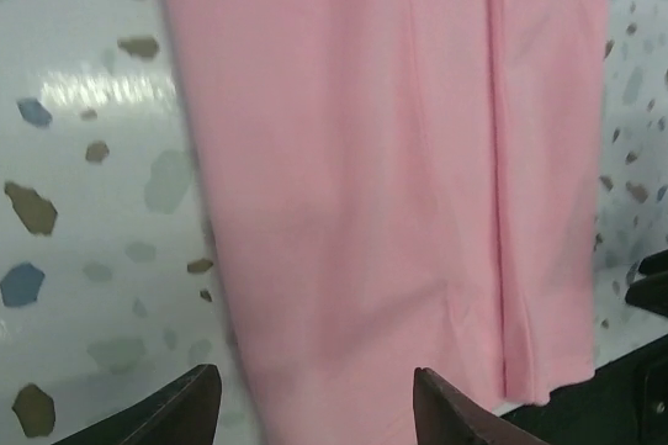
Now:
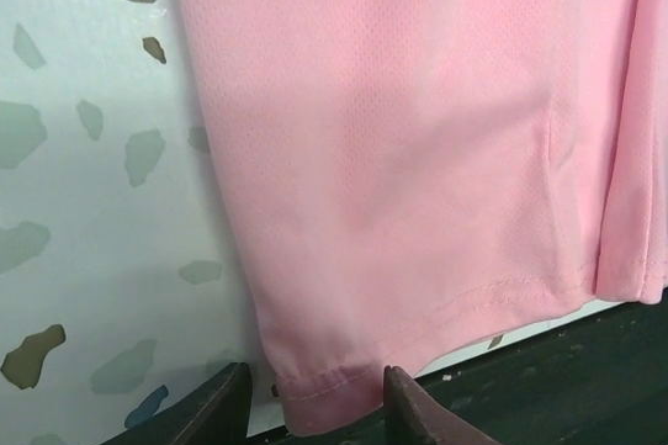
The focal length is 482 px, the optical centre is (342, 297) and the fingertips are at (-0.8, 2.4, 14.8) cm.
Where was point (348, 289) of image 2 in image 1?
[326, 419]
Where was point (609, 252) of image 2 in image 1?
[510, 367]
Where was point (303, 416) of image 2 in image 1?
out of view
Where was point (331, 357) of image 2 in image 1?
out of view
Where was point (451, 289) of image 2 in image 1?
[397, 409]
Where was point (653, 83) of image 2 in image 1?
[518, 259]
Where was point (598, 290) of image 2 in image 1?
[507, 394]
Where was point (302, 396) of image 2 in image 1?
out of view
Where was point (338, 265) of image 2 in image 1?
[319, 405]
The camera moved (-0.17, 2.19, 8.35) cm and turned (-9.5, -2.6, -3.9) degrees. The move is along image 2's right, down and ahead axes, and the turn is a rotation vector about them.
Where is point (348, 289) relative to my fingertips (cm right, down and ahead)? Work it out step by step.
In image 1: (326, 419)
Lens distortion: small
Corrected for the turn = (326, 419) rotated by (9.5, 2.6, 3.9) degrees = (343, 336)
Shift in y = 336 − 289 = 47 px
Pixels from centre = 336 − 297 = 39 px
Depth = (focal length × move down − pixels from centre × move ahead) ÷ shift = (482 × 2.19 − 39 × 8.35) ÷ 47 = (1055.58 − 325.65) ÷ 47 = 729.93 ÷ 47 = 15.5 cm
Right of the camera = (x − centre x) × depth ÷ focal length = (348 − 342) × 15.5 ÷ 482 = 0.2 cm
Down from the camera = (y − centre y) × depth ÷ focal length = (289 − 297) × 15.5 ÷ 482 = -0.3 cm
Offset = (right, down, depth) − fingertips = (0.2, -0.3, 15.5) − (-0.8, 2.4, 14.8) = (1.0, -2.7, 0.7) cm
Between the fingers? no
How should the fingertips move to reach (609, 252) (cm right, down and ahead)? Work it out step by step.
In image 1: (510, 367)
Lens distortion: small
Corrected for the turn = (510, 367) rotated by (9.5, 2.6, 3.9) degrees = (530, 299)
Shift in x = 530 − 609 = -79 px
Pixels from centre = 530 − 342 = 188 px
Depth = (focal length × move right − pixels from centre × move ahead) ÷ shift = (482 × (-0.17) − 188 × 8.35) ÷ (-79) = (-81.94 − 1569.8) ÷ (-79) = -1651.74 ÷ (-79) = 20.9 cm
Right of the camera = (x − centre x) × depth ÷ focal length = (609 − 342) × 20.9 ÷ 482 = 11.6 cm
Down from the camera = (y − centre y) × depth ÷ focal length = (252 − 297) × 20.9 ÷ 482 = -2.0 cm
Offset = (right, down, depth) − fingertips = (11.6, -2.0, 20.9) − (-0.8, 2.4, 14.8) = (12.4, -4.4, 6.1) cm
Between the fingers? no
